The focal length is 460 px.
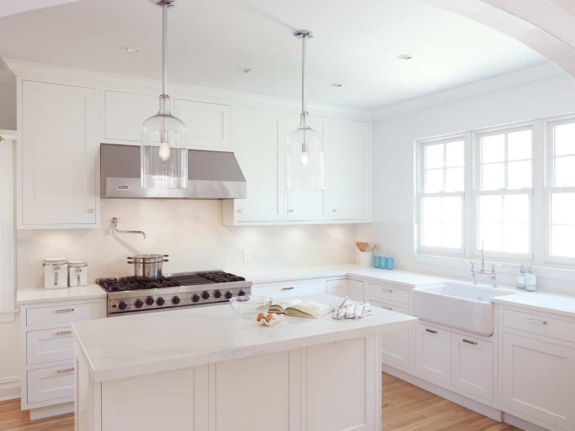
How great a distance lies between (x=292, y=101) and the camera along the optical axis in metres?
4.81

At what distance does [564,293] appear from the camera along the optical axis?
11.6 feet

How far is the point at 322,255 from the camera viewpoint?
17.9 feet

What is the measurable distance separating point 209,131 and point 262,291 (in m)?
1.60

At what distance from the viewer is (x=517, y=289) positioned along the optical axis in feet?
12.4

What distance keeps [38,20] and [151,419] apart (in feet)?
7.79

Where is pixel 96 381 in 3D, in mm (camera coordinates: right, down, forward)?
(-728, 634, 1774)

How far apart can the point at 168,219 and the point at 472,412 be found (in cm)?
316

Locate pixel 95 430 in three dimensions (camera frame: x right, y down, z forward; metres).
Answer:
(-0.83, 0.94, 2.02)

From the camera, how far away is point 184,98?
4.25 m

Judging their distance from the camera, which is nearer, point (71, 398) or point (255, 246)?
point (71, 398)

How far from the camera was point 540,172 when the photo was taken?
3766 mm

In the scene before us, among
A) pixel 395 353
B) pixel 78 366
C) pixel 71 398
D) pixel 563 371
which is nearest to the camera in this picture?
pixel 78 366

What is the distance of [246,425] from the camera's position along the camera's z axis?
2398 millimetres

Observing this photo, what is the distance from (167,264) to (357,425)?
8.22 feet

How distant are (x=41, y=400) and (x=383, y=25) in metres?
3.61

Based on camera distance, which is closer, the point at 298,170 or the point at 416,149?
the point at 298,170

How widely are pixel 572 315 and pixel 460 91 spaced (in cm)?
228

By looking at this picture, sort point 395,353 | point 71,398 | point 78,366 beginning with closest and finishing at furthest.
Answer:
point 78,366 → point 71,398 → point 395,353

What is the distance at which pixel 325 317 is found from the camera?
260 centimetres

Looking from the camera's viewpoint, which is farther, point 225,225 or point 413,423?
point 225,225

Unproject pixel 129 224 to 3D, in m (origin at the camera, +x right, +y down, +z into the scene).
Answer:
(-1.47, 0.08, 4.33)

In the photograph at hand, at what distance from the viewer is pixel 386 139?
5.22 m
